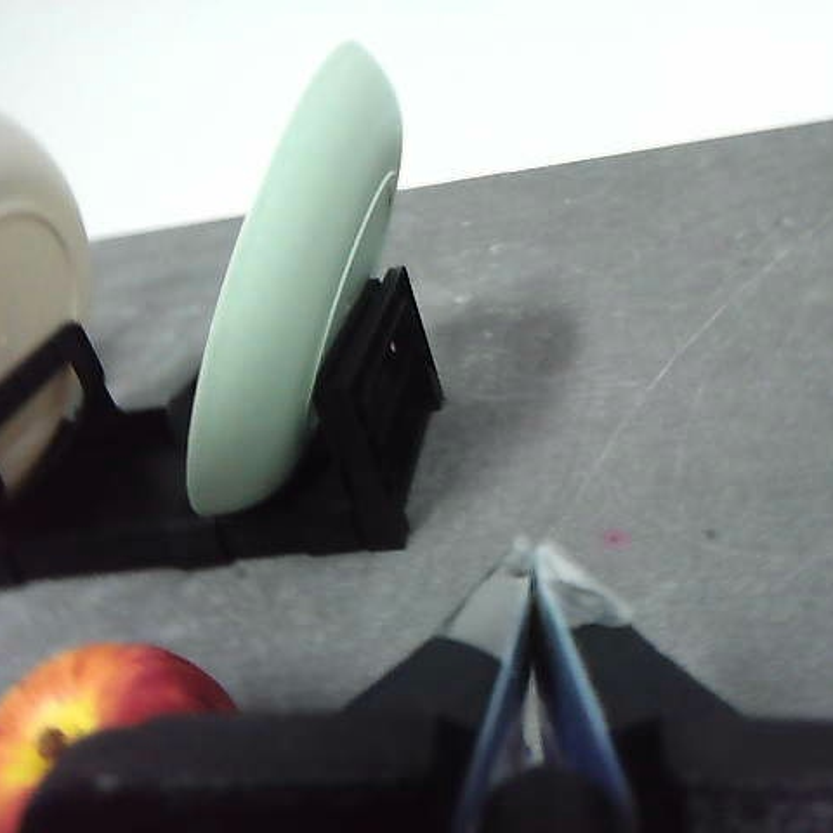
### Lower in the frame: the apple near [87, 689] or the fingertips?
The apple near [87, 689]

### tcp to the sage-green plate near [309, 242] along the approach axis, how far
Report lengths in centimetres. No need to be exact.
14 centimetres

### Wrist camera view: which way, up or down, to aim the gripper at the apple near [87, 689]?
Down

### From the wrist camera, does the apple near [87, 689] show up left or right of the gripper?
Left

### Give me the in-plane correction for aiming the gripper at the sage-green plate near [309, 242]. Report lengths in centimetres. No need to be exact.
7 centimetres left, 3 centimetres up

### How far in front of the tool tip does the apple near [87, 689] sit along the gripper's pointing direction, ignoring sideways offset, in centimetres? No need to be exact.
5 centimetres

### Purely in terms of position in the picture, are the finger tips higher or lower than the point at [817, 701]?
Higher

